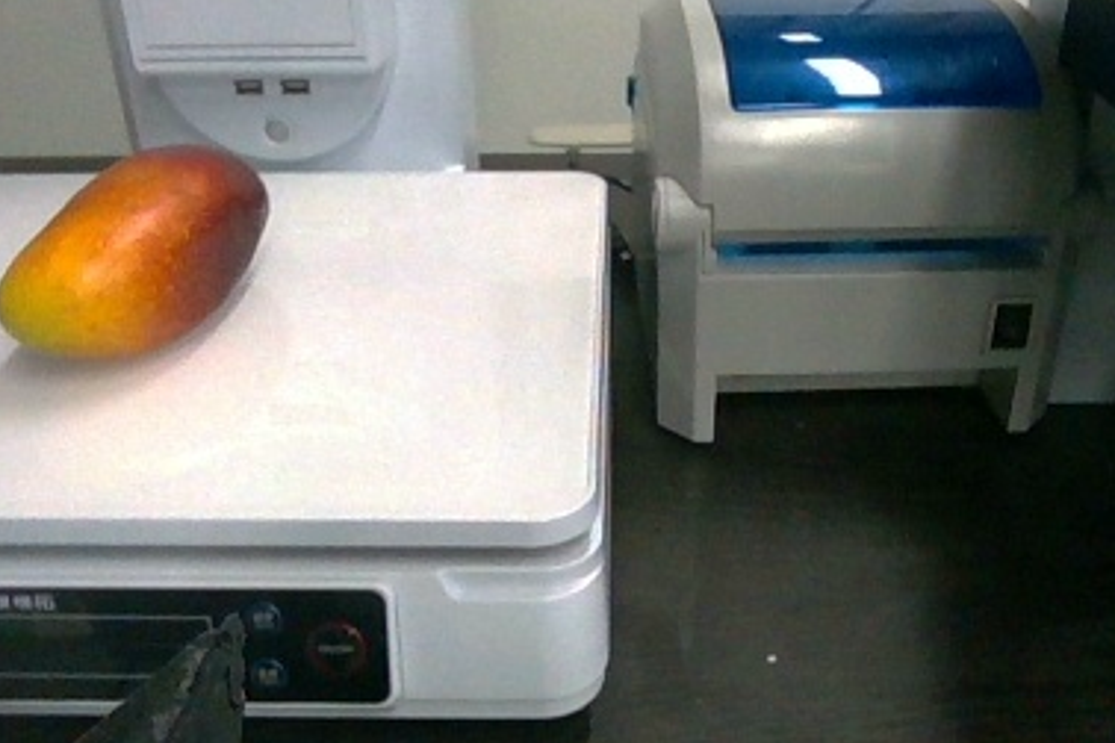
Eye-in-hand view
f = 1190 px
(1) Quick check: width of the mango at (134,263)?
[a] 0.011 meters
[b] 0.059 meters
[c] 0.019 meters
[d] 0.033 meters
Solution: b
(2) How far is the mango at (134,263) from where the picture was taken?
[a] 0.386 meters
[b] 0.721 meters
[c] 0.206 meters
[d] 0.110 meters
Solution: a
